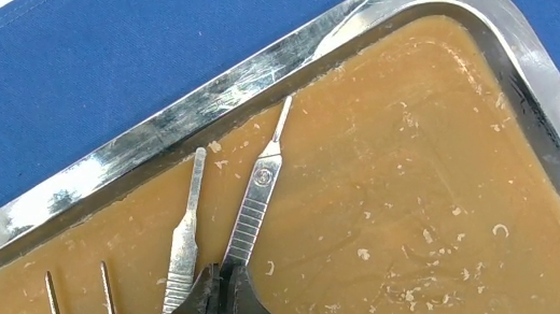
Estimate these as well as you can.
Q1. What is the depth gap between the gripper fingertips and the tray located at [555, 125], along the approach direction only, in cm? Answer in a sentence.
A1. Counting only the direction the gripper points, the tray located at [555, 125] is ahead of the jaw tips by 3.6 cm.

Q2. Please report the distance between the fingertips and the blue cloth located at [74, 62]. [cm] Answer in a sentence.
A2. Distance from the claw tips to the blue cloth located at [74, 62] is estimated at 9.4 cm.

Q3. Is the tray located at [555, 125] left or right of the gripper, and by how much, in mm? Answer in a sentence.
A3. To be in line with the tray located at [555, 125], the fingertips should slide 115 mm to the right.

